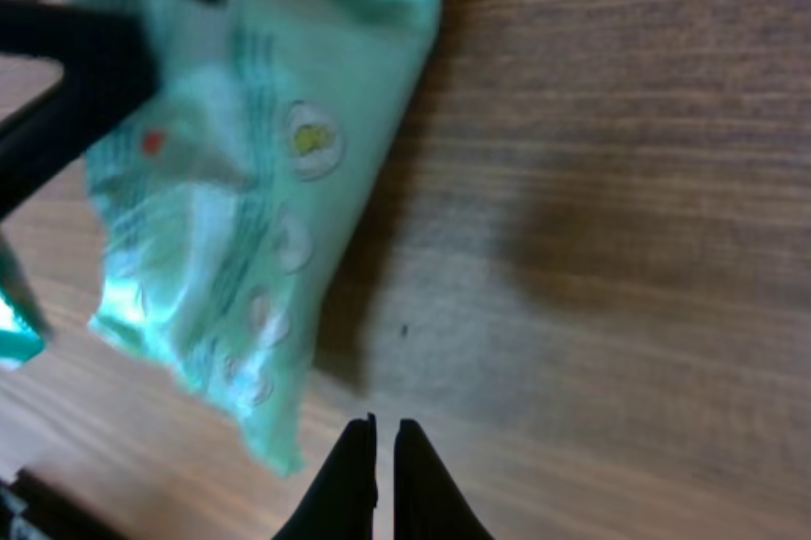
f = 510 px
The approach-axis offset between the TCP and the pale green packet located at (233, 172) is 0.02 metres.
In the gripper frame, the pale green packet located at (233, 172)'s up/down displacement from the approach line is 0.05 metres up.
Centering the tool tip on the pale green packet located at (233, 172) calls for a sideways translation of 0.03 metres to the left.
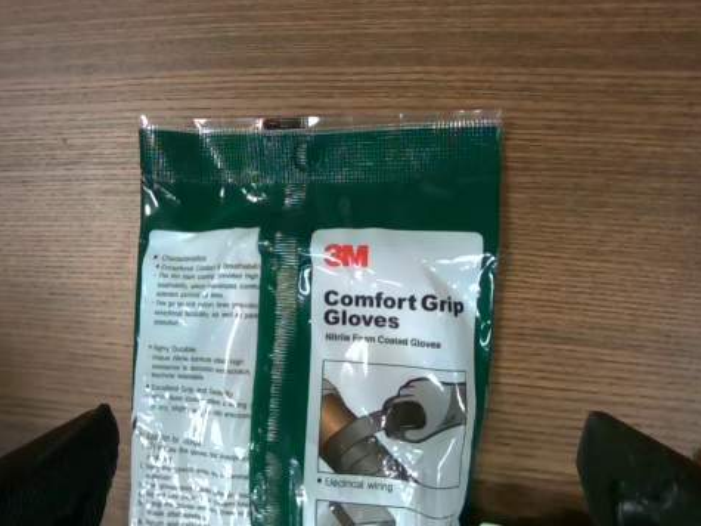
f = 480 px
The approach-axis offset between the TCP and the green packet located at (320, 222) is 0.09 metres.
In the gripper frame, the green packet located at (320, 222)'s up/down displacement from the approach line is 0.01 metres up.
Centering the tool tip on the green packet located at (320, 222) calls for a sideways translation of 0.01 metres to the left.
